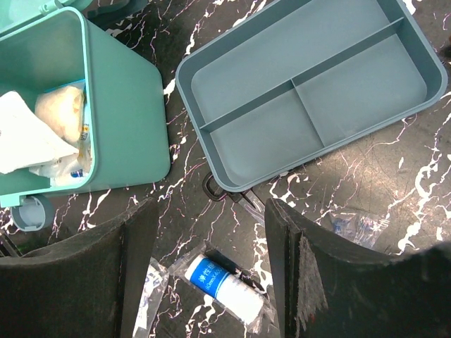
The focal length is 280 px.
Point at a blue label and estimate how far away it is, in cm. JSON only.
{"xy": [208, 276], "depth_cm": 28.4}
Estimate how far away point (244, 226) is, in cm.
30.2
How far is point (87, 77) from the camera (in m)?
0.223
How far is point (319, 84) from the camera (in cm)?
27.4
